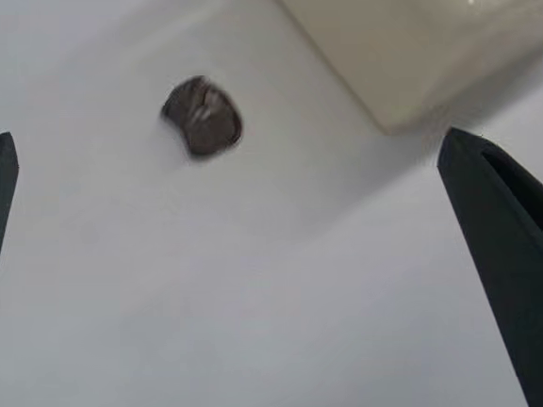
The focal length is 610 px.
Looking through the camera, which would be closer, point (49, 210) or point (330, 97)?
point (49, 210)

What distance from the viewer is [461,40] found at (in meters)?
0.194

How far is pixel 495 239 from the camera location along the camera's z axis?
0.365ft

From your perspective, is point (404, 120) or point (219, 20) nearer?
point (404, 120)

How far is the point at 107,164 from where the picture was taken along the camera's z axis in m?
0.256

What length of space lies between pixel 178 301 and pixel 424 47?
0.428 ft

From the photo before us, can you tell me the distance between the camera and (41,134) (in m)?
0.257

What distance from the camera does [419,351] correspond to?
244 millimetres

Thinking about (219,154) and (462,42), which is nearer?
(462,42)

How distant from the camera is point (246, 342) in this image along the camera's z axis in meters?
0.239

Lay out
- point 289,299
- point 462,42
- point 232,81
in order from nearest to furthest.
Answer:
point 462,42
point 289,299
point 232,81

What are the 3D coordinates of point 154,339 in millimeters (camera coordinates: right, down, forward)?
(-46, 53, 236)

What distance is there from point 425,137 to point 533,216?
171 mm

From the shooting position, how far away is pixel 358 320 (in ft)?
0.804

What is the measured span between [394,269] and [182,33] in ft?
0.463

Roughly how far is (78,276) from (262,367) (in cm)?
8.1

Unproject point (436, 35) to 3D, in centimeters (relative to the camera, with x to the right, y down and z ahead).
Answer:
(5.1, -5.3, 19.9)

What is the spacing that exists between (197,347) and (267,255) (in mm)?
46

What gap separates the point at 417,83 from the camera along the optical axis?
225mm

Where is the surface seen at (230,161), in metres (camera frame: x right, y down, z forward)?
(-0.018, -0.018, 0.261)

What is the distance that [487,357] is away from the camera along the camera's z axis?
245 mm

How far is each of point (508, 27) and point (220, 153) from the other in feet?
0.388

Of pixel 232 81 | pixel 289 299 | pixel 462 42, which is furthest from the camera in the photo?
pixel 232 81
